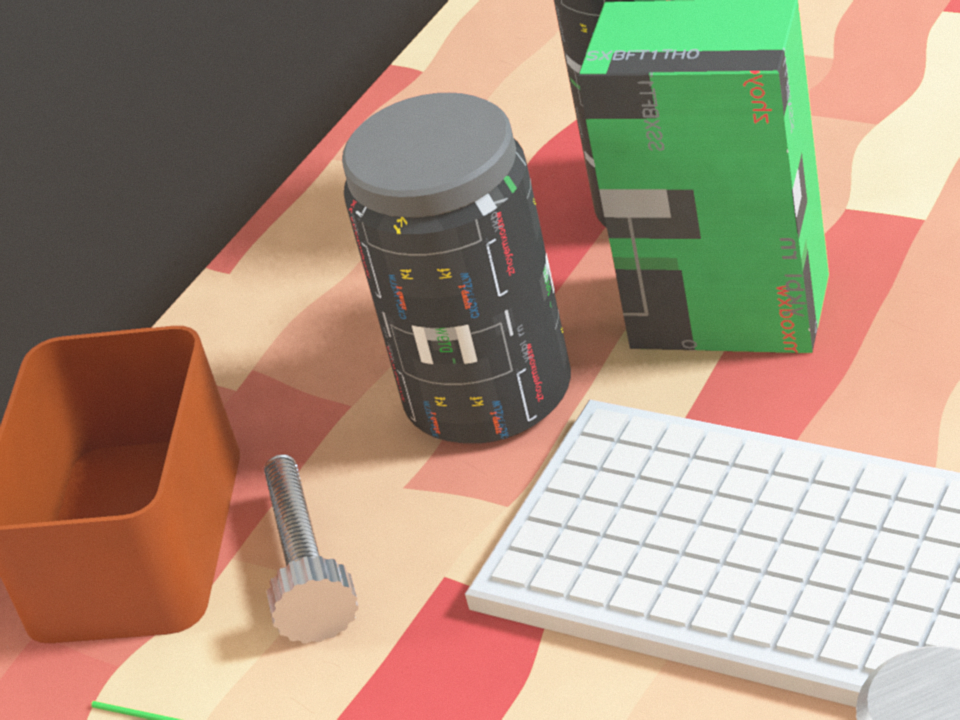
[request] Let me know the depth of the bin seen at (107, 464). In centimeters, please.
[reply] 110.8 centimetres
[request] Next: depth of pixel (244, 106) minus depth of the jar seen at (456, 266). In centimeters, please.
[reply] 77.6 centimetres
[request] Pixel (819, 96) closer than the bolt seen at (307, 578)?
[reply] Nope
[request] What depth does the camera see pixel (278, 490) at? In centimeters, please.
[reply] 103.6 centimetres
[request] how far away is pixel (617, 632) from the camera in this shot
In centimeters, please.
[reply] 95.0 centimetres
[request] Give me the range from the camera to the box seen at (708, 173). In centimeters, please.
[reply] 101.9 centimetres
[request] Work out how far the bolt seen at (307, 578) is from the box seen at (708, 173). In centimeters, please.
[reply] 25.7 centimetres
